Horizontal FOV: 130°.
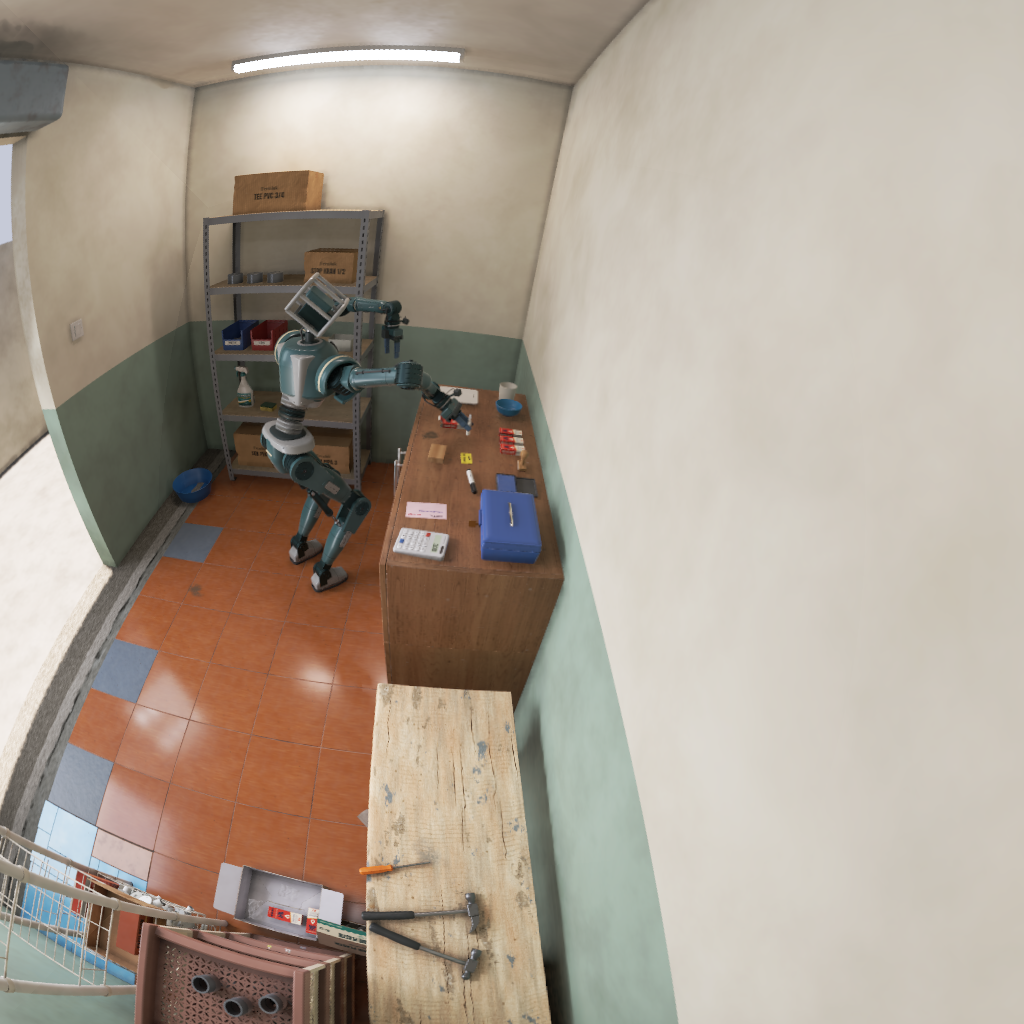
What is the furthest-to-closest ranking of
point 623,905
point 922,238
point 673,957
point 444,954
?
point 444,954 → point 623,905 → point 673,957 → point 922,238

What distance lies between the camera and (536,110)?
1.744 metres

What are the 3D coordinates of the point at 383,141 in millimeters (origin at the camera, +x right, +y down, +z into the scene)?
(-699, -2015, 1796)

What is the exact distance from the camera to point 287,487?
2.684 m

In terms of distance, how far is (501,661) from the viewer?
59.18 inches

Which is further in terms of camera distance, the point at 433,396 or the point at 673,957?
the point at 433,396

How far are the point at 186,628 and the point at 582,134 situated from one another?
113.08 inches

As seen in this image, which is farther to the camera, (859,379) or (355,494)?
(355,494)

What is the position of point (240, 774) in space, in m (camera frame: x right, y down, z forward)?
(-1.034, 1.000, 1.292)

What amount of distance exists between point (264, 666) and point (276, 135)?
110.90 inches

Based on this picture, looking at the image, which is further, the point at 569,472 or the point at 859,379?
the point at 569,472

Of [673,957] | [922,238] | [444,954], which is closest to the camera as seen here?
[922,238]

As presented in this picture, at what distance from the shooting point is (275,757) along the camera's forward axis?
4.571ft

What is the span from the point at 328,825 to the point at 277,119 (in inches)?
134.33

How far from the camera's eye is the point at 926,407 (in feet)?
0.810

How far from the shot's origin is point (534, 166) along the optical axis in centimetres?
195.8

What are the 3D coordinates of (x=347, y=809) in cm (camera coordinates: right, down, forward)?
(-59.7, 107.9, 131.1)

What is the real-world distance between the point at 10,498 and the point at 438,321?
3676 mm

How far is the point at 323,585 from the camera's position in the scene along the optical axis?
6.823 ft

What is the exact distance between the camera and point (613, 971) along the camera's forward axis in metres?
0.529

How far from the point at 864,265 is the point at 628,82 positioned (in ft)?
4.001

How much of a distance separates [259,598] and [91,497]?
110.1 centimetres

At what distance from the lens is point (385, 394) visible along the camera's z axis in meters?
2.769
